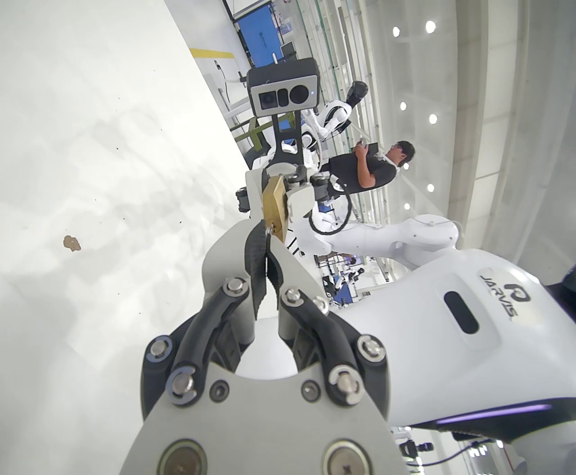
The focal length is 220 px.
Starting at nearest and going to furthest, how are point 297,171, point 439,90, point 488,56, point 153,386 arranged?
point 153,386 → point 297,171 → point 488,56 → point 439,90

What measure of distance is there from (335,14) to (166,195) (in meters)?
6.255

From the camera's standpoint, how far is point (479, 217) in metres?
4.379

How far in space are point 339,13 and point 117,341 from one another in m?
6.435

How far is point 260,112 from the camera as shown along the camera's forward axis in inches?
8.29

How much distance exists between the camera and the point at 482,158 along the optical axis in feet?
12.296

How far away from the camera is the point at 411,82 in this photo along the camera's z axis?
4.236 metres

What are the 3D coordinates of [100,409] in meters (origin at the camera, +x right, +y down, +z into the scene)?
(-0.131, 0.128, 0.150)

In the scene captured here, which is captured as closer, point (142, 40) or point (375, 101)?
point (142, 40)

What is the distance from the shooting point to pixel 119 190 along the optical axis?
0.743 feet

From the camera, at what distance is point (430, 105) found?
13.508 feet

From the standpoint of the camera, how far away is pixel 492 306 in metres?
0.279

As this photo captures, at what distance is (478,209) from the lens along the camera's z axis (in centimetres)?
427.9

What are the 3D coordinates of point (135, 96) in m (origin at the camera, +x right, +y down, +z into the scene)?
(-0.191, -0.202, 0.288)

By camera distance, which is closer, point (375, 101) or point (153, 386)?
point (153, 386)

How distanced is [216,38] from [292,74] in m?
4.239

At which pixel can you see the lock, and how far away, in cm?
(274, 205), 13.6 cm

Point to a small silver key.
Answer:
(270, 229)

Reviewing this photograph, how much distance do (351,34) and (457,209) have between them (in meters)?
4.445
